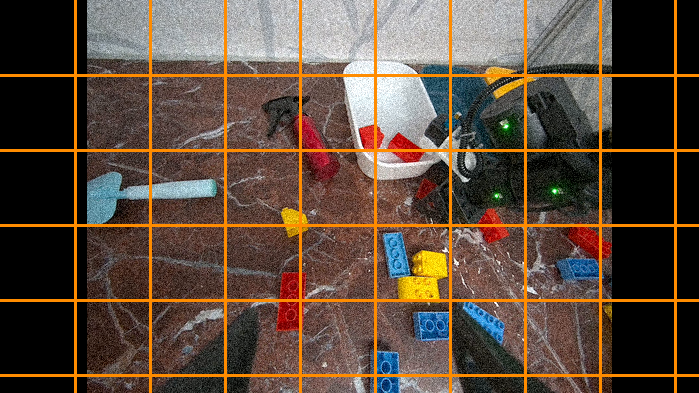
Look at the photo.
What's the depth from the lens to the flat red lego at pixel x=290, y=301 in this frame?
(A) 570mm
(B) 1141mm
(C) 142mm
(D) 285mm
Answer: D
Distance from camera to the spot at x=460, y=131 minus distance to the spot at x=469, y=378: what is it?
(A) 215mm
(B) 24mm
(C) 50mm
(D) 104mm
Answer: A
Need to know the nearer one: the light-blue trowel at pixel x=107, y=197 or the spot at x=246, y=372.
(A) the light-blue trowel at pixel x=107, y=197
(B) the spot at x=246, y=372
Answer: B
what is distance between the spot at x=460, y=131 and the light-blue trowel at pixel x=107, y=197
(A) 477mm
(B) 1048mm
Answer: A
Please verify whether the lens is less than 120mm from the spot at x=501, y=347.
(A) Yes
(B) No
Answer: A
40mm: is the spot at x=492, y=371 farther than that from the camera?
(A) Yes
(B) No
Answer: A
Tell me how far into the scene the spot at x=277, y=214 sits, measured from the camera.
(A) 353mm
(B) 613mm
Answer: A
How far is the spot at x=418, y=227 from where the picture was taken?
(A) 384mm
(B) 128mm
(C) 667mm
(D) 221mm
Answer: A
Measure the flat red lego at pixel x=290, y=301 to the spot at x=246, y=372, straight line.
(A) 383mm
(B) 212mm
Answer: B
